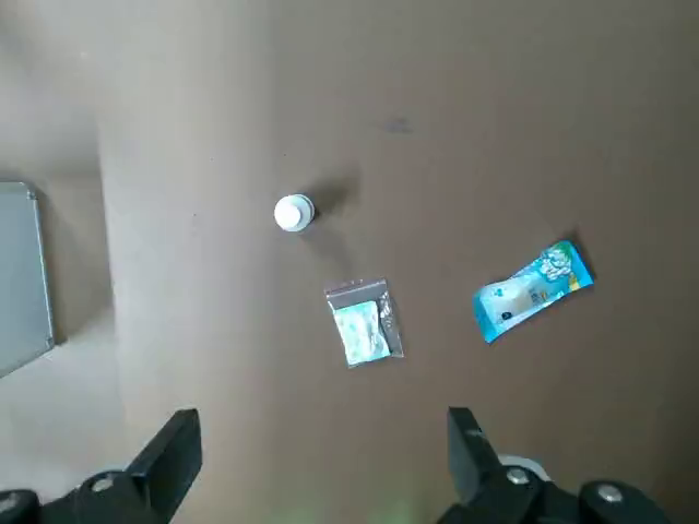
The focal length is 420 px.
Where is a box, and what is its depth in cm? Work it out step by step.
Position in the image: (22, 278)
Edge pixels: (27, 182), (27, 362)
Size in the image = 362 − 182 = 180 px
True size ≈ 24.8 cm
Depth = focal length × true size ÷ size in the image = 420 × 24.8 ÷ 180 = 57.9 cm
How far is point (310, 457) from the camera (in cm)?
66.9
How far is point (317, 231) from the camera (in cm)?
60.0
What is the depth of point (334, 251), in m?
0.605
